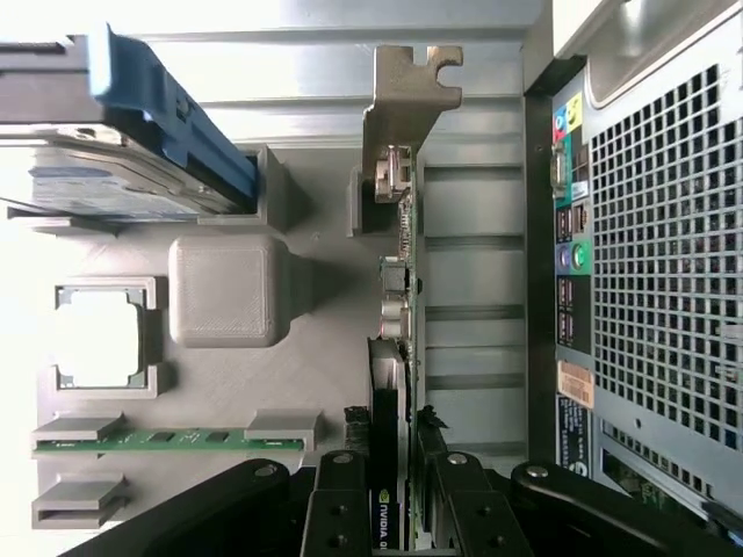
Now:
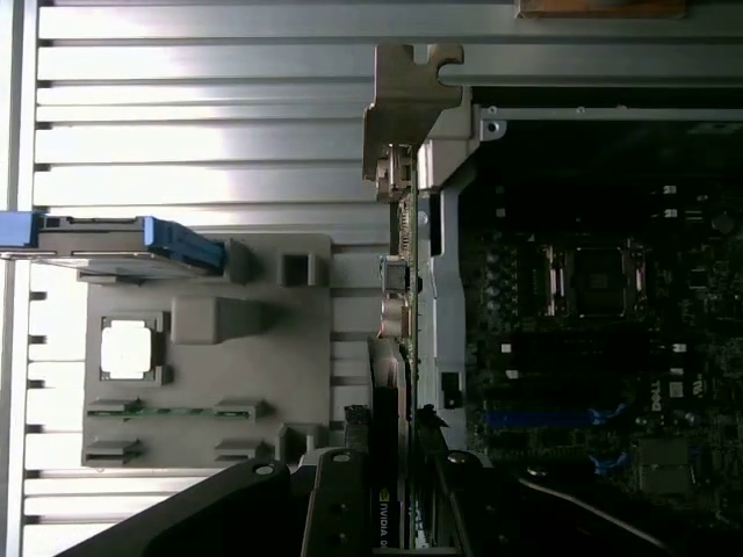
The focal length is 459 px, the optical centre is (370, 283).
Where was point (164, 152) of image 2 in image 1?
[147, 19]
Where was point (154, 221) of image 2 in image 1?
[115, 37]
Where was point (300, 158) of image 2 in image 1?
[369, 27]
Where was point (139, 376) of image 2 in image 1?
[122, 382]
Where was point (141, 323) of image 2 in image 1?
[120, 295]
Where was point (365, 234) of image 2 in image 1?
[476, 151]
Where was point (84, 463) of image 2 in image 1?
[36, 525]
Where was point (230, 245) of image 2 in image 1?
[266, 161]
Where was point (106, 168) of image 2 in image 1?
hidden
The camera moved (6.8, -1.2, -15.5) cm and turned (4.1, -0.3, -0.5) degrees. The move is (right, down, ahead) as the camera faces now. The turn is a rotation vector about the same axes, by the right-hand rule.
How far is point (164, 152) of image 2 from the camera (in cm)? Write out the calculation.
Same point in image 1: (147, 19)
Lens distortion: small
Corrected for the turn = (147, 19) rotated by (-4.1, 0.3, 0.5) degrees = (160, 60)
Disparity in y = 60 − 152 = -92 px
Pixels from centre = 60 − 283 = -223 px
Depth = (focal length × move down − pixels from centre × move ahead) ÷ disparity = (459 × (-1.2) − (-223) × (-15.5)) ÷ (-92) = (-550.8 − 3456.5) ÷ (-92) = -4007.3 ÷ (-92) = 43.6 cm
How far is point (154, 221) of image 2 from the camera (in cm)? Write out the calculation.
Same point in image 1: (115, 37)
Lens distortion: small
Corrected for the turn = (115, 37) rotated by (-4.1, 0.3, 0.5) degrees = (129, 76)
Disparity in y = 76 − 221 = -145 px
Pixels from centre = 76 − 283 = -207 px
Depth = (focal length × move down − pixels from centre × move ahead) ÷ disparity = (459 × (-1.2) − (-207) × (-15.5)) ÷ (-145) = (-550.8 − 3208.5) ÷ (-145) = -3759.3 ÷ (-145) = 25.9 cm
